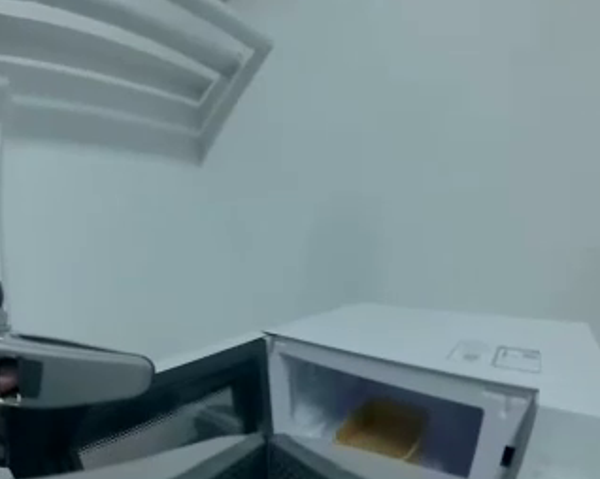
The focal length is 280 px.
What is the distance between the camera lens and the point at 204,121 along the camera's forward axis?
1.437 metres

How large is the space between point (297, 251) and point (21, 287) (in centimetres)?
103.8

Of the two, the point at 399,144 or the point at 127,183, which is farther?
the point at 127,183

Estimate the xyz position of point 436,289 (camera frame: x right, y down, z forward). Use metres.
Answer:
(0.416, 0.141, 0.821)

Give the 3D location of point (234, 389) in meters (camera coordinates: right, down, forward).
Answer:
(-0.090, 0.210, 0.356)

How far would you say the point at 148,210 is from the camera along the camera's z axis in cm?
117.7

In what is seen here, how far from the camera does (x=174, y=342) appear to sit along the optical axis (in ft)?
3.883

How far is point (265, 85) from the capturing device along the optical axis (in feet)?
4.033

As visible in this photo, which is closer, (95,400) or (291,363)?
(95,400)

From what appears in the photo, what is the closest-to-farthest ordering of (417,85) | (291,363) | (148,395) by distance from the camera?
1. (148,395)
2. (291,363)
3. (417,85)

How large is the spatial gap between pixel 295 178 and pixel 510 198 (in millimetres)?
733

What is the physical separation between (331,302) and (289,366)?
624 millimetres

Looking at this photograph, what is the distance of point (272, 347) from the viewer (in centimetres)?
39.5

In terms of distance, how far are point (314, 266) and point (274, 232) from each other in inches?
9.15

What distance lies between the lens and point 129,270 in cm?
106.6

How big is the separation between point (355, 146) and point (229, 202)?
64.5 cm

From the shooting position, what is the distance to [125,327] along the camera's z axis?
1.015m

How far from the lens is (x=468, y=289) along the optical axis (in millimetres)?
770

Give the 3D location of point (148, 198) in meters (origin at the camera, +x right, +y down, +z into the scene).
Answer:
(-0.674, -0.200, 1.184)

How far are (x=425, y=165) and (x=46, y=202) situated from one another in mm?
1315

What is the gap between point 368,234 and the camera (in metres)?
0.951

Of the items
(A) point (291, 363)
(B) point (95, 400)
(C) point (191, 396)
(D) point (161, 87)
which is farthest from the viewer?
(D) point (161, 87)
